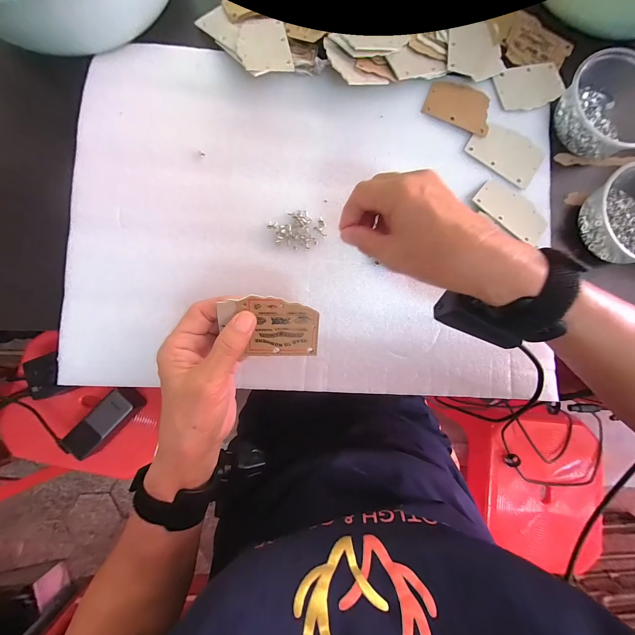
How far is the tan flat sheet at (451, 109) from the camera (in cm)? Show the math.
Edge pixels: (424, 102), (488, 131)
Actual span ~ 8.1 cm
Span in pixels = sqrt((488 - 424)**2 + (131 - 102)**2) = 70 px
Focal length ~ 270 px
Depth = focal length * actual span / span in pixels = 270 * 8.1 / 70 = 31.2 cm
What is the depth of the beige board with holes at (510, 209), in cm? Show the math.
Edge pixels: (479, 188), (545, 235)
Actual span ~ 9.0 cm
Span in pixels = sqrt((545 - 479)**2 + (235 - 188)**2) = 81 px
Depth = focal length * actual span / span in pixels = 270 * 9.0 / 81 = 30.0 cm
